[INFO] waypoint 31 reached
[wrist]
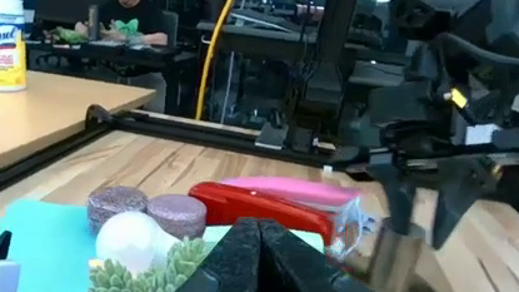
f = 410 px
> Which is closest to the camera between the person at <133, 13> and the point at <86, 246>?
The point at <86, 246>.
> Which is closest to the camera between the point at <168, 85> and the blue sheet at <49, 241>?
The blue sheet at <49, 241>.
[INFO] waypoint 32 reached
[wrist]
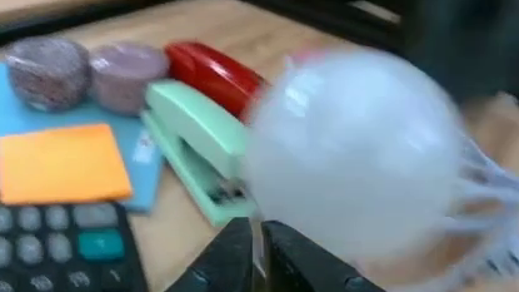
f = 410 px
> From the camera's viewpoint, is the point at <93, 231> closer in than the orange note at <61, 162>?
Yes.
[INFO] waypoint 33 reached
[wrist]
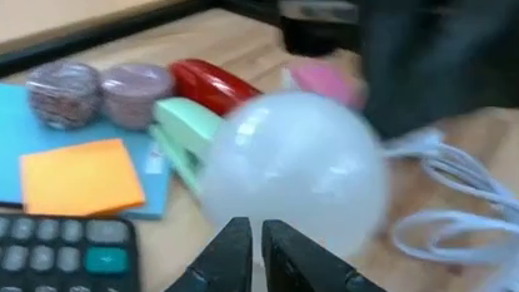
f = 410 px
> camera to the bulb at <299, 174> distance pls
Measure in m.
0.130 metres.
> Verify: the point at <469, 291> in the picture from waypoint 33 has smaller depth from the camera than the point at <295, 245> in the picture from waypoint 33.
No.
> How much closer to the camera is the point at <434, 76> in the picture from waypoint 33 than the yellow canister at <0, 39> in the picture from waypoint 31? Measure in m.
0.723 metres.
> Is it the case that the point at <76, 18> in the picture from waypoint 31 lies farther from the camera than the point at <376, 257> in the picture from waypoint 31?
Yes.
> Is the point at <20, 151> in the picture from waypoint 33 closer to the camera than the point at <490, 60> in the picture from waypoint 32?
No.
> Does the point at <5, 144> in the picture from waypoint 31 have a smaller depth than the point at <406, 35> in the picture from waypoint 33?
No.
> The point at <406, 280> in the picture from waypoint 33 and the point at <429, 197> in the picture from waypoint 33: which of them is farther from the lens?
The point at <429, 197> in the picture from waypoint 33.
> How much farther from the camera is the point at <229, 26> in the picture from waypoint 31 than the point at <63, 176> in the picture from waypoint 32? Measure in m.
0.892 metres.
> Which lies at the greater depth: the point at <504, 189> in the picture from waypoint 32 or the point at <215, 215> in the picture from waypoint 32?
The point at <504, 189> in the picture from waypoint 32.
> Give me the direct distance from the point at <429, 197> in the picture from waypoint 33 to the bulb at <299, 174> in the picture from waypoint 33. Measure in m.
0.242 metres.
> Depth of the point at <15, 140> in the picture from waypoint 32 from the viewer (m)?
0.253 metres.
